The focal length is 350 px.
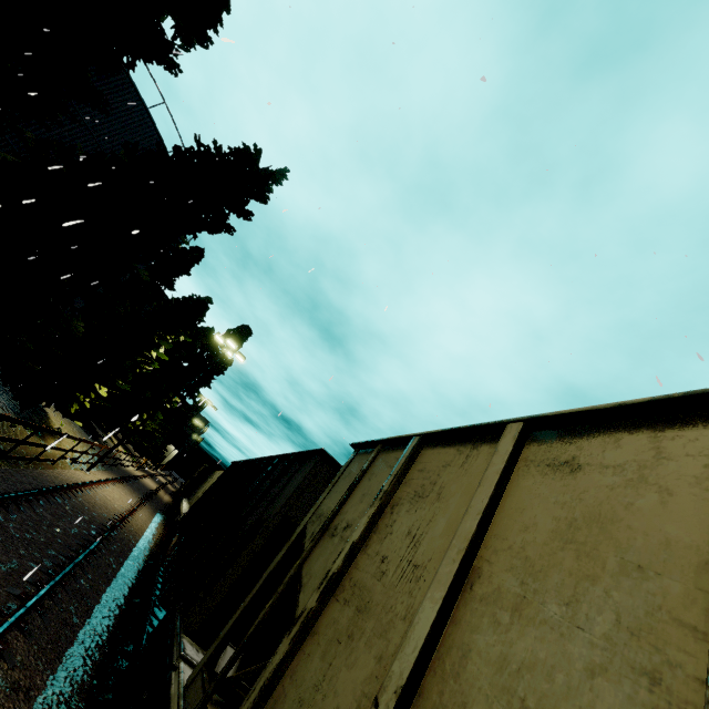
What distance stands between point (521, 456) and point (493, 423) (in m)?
0.37

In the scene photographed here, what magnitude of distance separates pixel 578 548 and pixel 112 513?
1774 centimetres

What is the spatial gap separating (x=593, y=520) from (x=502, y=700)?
2.61 feet

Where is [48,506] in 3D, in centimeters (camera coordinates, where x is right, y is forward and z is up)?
(-844, 977, -420)

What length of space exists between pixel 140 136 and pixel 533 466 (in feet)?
76.0

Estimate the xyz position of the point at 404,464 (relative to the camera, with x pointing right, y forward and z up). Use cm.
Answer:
(45, 317, -99)

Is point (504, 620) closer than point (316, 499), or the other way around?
point (504, 620)

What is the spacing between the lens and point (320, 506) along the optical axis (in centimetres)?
411

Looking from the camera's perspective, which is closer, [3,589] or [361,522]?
[361,522]

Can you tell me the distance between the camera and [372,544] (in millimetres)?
2734

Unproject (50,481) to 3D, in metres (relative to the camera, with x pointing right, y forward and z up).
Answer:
(-10.18, 11.87, -4.25)

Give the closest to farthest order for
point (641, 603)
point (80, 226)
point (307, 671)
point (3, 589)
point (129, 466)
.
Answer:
point (641, 603) → point (307, 671) → point (3, 589) → point (80, 226) → point (129, 466)

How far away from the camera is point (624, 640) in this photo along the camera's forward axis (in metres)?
1.19

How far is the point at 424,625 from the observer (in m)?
1.72

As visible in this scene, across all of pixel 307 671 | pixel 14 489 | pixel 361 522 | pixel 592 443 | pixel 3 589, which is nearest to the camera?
pixel 592 443

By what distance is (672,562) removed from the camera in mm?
1249

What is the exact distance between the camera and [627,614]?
1.23 m

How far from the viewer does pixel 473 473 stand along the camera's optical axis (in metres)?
2.46

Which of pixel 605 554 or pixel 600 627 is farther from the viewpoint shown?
pixel 605 554

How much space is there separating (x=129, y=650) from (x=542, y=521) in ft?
27.9

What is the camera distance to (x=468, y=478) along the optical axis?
2.47m

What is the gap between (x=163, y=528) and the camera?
65.0 ft

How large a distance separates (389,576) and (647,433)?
1.70 meters
